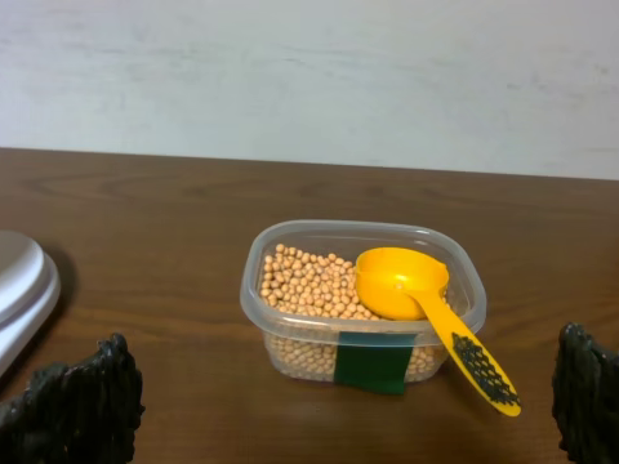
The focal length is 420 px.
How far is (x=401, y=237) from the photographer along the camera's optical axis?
12.90 inches

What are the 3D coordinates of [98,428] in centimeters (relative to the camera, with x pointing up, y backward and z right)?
(-3.9, -8.6, -4.2)

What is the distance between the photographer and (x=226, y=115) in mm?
583

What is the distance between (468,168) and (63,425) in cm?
64.2

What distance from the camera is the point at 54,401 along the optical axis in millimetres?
77

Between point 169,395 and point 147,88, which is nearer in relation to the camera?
point 169,395

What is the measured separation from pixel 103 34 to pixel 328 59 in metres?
0.279

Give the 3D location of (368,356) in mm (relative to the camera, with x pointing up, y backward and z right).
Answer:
(-77, -259, 37)

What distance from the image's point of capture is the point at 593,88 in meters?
0.575

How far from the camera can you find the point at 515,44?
1.783 feet

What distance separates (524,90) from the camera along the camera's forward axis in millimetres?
575

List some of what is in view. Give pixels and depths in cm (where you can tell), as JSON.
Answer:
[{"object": "yellow scoop", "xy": [400, 282], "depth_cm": 27.4}, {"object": "dark green label", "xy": [374, 361], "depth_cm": 26.3}, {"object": "clear tub", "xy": [258, 303]}]

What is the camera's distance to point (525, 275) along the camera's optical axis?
0.412m

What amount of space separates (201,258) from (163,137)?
26.6cm

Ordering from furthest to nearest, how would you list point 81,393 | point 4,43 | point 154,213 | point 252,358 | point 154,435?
point 4,43, point 154,213, point 252,358, point 154,435, point 81,393

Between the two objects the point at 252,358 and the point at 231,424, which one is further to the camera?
the point at 252,358

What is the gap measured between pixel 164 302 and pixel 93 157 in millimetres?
343

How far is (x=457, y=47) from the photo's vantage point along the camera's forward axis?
54.4cm
